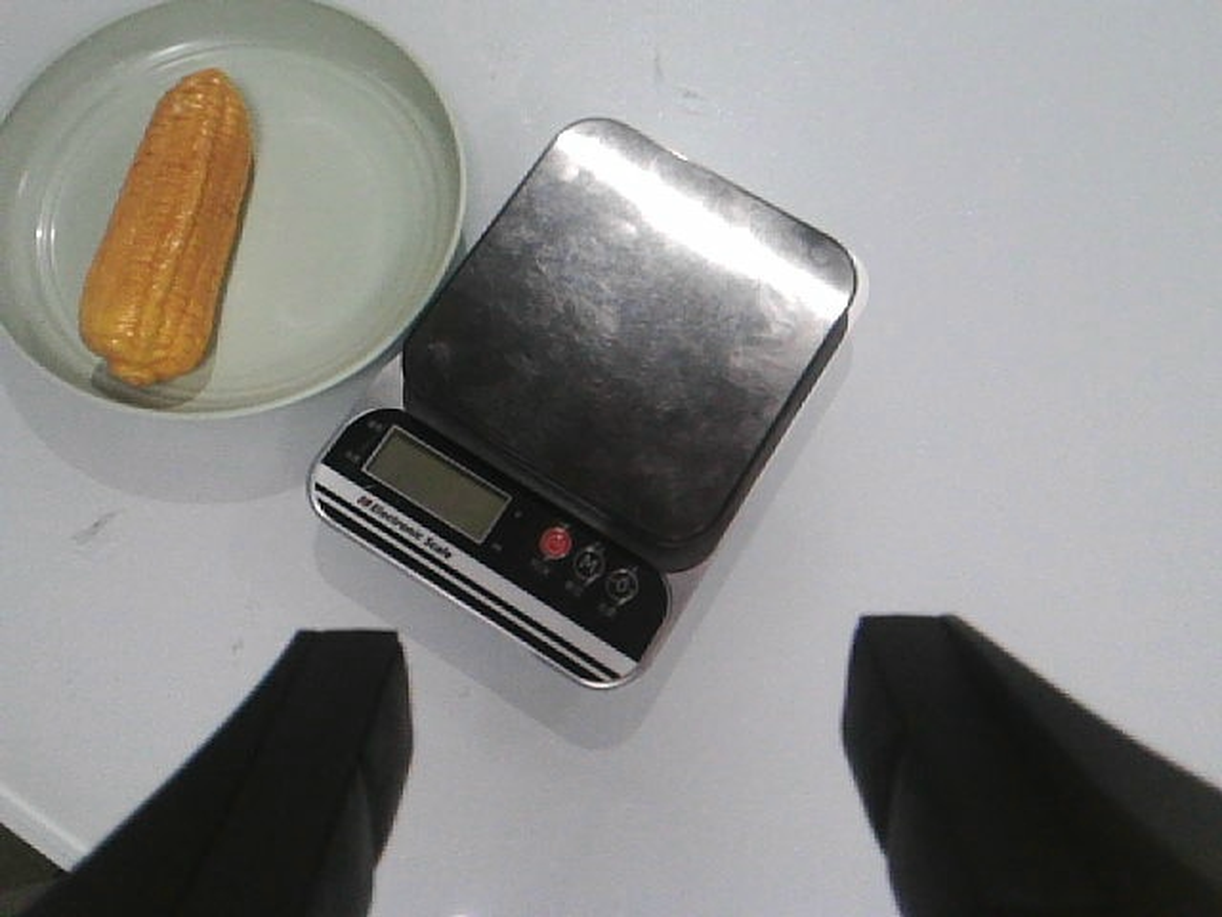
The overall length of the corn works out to 13.3 centimeters.
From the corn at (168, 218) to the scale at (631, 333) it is 18.0 centimeters.
